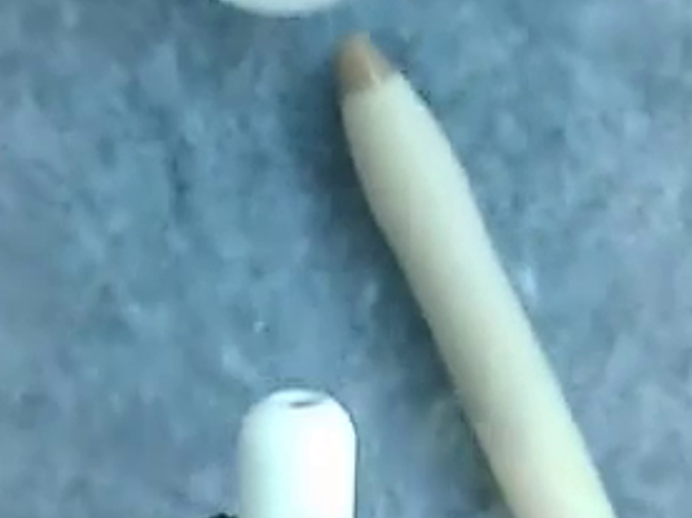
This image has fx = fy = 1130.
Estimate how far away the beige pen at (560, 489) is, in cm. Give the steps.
True size ≈ 1.1 cm
Edges: (512, 513), (598, 472)
Size in the image = √((598 − 512)² + (513 − 472)²) = 95 px
Depth = focal length × true size / size in the image = 1130 × 1.1 / 95 = 13.1 cm
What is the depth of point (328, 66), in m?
0.13
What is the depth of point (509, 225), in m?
0.13
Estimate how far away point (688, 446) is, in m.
0.14
